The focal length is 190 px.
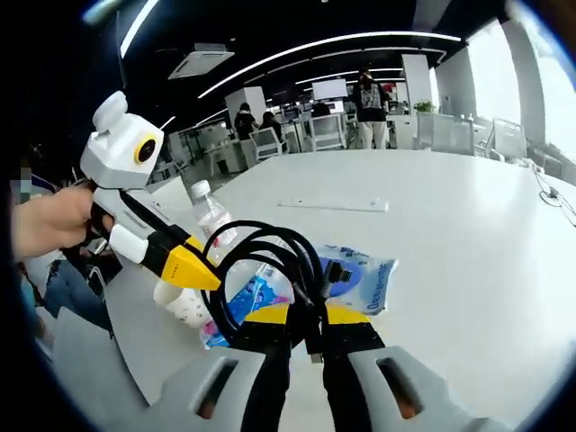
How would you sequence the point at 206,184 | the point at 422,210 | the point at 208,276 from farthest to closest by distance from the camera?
the point at 422,210 > the point at 206,184 > the point at 208,276

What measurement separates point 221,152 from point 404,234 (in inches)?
185.16

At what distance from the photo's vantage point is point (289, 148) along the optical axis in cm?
340.2

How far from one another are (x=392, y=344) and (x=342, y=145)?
2746 mm

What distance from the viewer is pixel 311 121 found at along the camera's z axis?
240.3cm

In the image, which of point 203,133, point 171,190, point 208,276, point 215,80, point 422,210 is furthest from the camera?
point 203,133

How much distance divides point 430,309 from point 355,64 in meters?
5.973

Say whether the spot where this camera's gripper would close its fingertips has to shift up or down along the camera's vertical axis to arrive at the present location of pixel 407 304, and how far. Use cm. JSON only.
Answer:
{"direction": "down", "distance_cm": 5.9}

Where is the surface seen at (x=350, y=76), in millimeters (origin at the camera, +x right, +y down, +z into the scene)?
(1343, -4112, 4121)

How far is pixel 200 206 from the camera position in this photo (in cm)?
28.1

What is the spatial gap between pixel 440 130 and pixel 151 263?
2080mm

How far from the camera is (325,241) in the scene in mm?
364

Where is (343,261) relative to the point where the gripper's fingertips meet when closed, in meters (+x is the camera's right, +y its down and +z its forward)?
(0.054, 0.011, 0.170)

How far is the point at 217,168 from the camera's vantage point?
14.646ft

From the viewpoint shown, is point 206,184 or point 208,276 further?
point 206,184

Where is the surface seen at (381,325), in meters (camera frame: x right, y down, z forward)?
(0.098, 0.132, 0.200)

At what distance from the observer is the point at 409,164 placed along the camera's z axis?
0.631m

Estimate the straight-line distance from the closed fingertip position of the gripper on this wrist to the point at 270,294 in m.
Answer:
0.144

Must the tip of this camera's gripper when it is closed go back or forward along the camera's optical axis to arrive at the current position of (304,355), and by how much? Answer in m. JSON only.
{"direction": "forward", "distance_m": 0.060}

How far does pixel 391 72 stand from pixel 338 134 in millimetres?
3794

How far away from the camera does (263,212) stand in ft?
1.705

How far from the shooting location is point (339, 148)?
261.8 centimetres

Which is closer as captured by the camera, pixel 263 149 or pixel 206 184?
pixel 206 184

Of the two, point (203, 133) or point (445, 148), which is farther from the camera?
point (203, 133)

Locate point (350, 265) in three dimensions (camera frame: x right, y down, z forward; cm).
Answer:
(7.4, 7.1, 28.6)

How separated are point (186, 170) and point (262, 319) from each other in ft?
17.934

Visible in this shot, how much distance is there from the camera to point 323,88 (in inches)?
106.97
